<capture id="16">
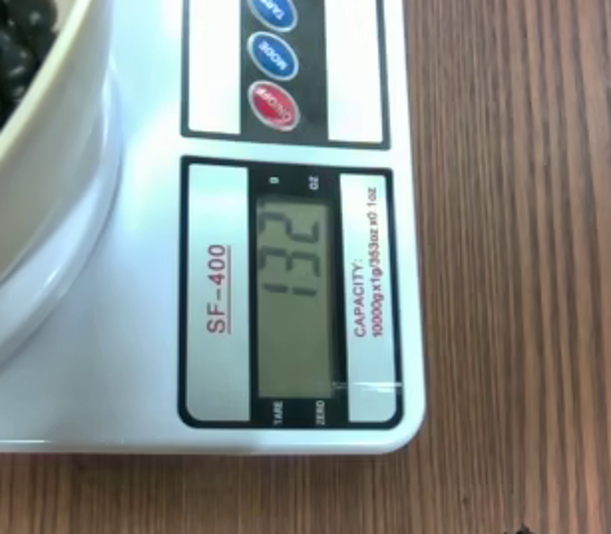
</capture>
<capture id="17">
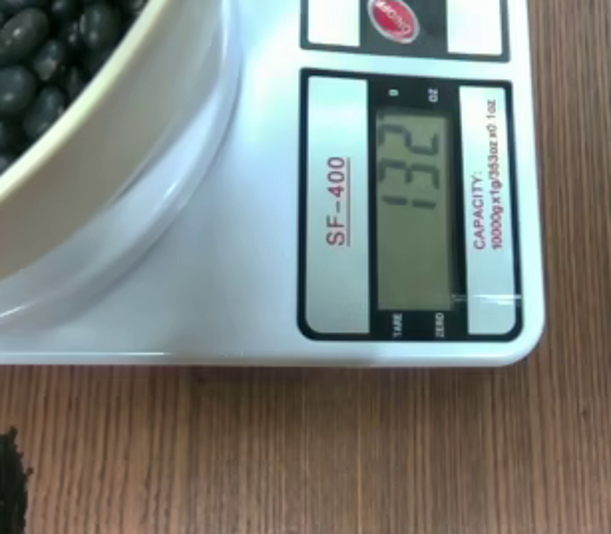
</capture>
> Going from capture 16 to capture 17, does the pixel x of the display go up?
yes
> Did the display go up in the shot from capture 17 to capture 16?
no
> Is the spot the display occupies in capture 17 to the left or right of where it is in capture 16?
right
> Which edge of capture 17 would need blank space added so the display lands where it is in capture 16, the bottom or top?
top
